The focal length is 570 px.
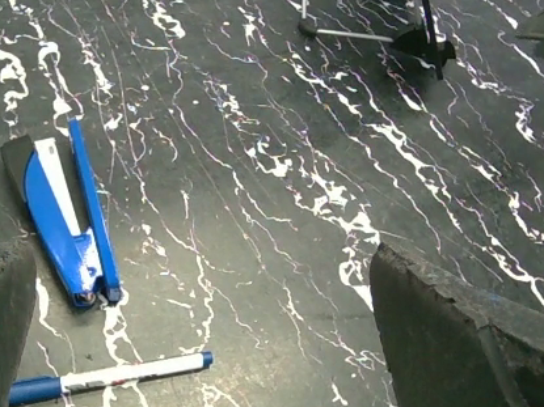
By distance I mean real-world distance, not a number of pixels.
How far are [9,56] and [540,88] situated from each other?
57.1 cm

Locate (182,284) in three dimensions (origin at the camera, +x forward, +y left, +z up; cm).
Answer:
(41.6, 6.7, -6.0)

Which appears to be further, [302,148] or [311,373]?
[302,148]

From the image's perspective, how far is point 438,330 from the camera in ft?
0.357

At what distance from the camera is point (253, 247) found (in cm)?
45.0

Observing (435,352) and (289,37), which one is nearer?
(435,352)

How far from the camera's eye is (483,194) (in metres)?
0.548

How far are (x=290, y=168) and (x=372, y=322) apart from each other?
0.492 feet

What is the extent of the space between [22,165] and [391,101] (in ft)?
1.202

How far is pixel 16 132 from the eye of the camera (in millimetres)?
450

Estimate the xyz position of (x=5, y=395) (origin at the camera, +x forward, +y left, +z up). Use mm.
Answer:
(122, 60, -43)

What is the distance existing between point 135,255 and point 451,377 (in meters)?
0.341

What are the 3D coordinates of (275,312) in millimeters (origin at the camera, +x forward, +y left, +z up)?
(424, -2, -80)

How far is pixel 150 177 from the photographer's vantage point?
0.462 metres

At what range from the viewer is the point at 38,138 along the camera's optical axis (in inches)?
17.88

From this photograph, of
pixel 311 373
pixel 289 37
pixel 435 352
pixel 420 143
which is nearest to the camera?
pixel 435 352

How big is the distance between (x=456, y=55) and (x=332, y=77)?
6.78 inches

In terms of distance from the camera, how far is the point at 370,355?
16.74 inches

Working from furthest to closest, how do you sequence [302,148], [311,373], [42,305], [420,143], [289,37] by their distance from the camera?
1. [289,37]
2. [420,143]
3. [302,148]
4. [311,373]
5. [42,305]

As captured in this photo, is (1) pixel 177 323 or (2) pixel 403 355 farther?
(1) pixel 177 323

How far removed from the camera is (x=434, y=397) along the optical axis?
11.2 cm

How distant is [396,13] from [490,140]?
199 millimetres

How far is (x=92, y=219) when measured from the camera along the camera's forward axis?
1.282 ft
